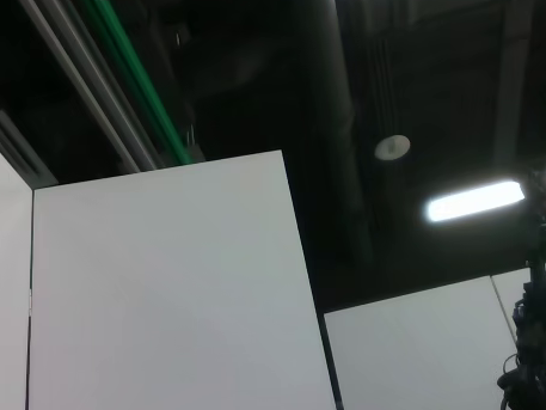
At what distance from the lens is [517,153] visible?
4.003 meters

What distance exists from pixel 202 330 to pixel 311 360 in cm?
14.7

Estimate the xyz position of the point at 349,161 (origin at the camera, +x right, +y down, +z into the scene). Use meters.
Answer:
(0.341, -0.192, 3.233)

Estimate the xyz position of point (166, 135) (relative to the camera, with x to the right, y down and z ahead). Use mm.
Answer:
(-379, -247, 2609)

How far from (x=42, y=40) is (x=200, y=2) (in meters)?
0.655

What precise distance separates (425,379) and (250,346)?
2.087 ft

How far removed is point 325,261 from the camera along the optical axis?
14.102 ft

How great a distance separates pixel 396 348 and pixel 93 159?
1.640 m

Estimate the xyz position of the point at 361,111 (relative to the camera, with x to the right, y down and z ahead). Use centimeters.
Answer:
(42.9, -45.3, 352.6)

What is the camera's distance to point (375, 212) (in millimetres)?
4371

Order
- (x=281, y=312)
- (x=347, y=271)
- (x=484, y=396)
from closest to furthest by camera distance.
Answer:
1. (x=281, y=312)
2. (x=484, y=396)
3. (x=347, y=271)

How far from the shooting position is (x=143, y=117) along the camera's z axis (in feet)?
8.312

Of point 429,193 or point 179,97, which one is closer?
point 179,97

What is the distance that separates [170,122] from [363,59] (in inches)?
39.41

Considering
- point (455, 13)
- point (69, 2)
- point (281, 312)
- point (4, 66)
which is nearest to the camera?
point (281, 312)

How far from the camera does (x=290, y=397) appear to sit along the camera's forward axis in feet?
2.966

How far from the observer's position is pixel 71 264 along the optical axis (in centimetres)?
101.3

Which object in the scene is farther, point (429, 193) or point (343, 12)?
point (429, 193)

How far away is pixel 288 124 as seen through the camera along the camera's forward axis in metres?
3.325

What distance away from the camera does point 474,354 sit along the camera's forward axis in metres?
1.468

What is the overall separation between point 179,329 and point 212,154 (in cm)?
250.6

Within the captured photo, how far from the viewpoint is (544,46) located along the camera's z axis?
3294 millimetres

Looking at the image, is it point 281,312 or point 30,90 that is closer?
point 281,312
